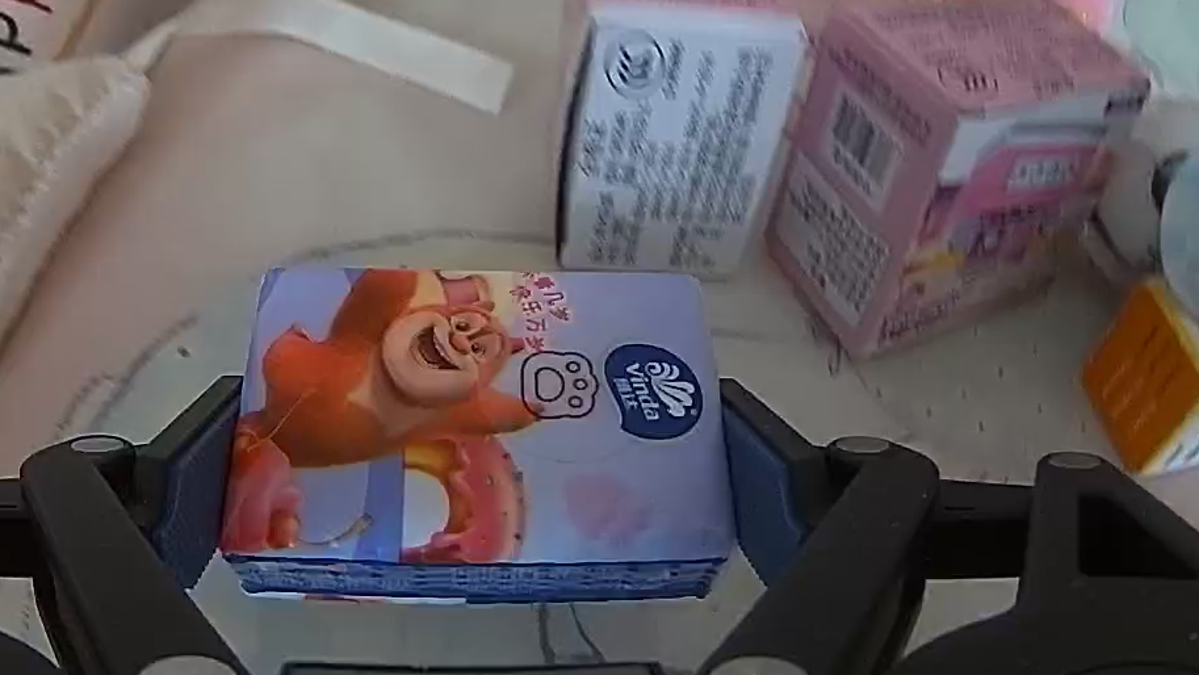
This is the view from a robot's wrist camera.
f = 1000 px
To retreat from the white strip at 376,30, should a gripper at the image's centre head right or left in the picture? -> Right
Which image direction, left or right, takes a centred tool away from the white strip at 376,30? -> Right
